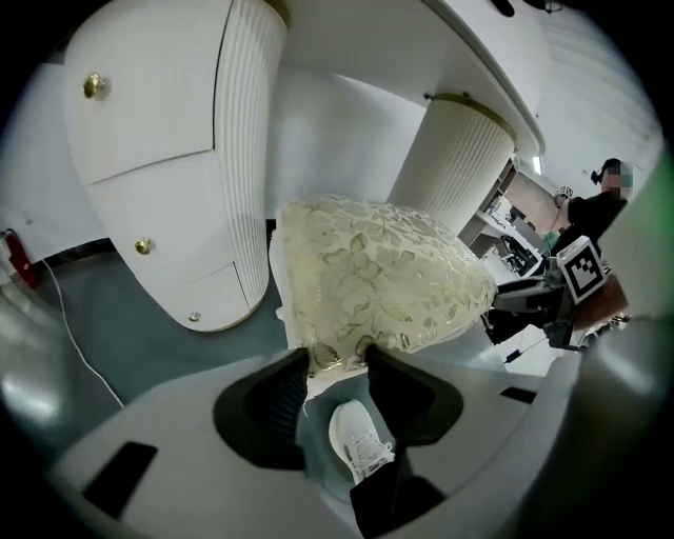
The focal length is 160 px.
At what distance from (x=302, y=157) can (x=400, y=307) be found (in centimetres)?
73.0

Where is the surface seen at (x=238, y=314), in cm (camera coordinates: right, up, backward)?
(-29.9, -13.4, -43.1)

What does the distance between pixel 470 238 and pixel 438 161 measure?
0.73 metres

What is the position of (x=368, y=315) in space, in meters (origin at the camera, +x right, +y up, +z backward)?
(0.021, -0.030, -0.103)

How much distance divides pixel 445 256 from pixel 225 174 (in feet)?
1.08

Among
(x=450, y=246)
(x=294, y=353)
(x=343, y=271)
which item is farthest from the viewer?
(x=450, y=246)

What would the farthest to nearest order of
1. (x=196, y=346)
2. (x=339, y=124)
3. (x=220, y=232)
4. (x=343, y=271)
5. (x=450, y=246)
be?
(x=339, y=124), (x=196, y=346), (x=220, y=232), (x=450, y=246), (x=343, y=271)

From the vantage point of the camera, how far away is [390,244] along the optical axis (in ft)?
0.45

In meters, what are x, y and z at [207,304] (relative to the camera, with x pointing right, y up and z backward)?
(-0.319, -0.086, -0.327)

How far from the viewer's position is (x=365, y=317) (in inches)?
4.03

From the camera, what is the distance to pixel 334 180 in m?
0.72

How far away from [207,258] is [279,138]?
0.54m

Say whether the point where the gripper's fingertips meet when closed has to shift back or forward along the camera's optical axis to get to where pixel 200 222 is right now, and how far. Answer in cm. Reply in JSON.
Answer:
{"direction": "forward", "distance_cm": 10.4}

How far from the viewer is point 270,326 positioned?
18.49 inches

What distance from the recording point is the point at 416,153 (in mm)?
377

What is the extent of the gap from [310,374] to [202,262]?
30.8 cm

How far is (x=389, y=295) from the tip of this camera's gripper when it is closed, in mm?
46

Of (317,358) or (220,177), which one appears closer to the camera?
(317,358)

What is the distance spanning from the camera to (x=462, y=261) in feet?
0.51

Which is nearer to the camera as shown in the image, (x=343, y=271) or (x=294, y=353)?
(x=294, y=353)

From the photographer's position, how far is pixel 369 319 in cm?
10.2

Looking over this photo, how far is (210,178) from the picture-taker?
0.18 m

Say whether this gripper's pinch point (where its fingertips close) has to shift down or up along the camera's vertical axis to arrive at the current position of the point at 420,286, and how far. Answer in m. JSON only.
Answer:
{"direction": "up", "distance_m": 0.040}

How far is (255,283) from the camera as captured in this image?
420 mm

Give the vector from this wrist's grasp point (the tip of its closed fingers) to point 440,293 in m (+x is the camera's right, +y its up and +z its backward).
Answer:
(0.082, 0.033, -0.013)

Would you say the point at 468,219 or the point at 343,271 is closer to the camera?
the point at 343,271
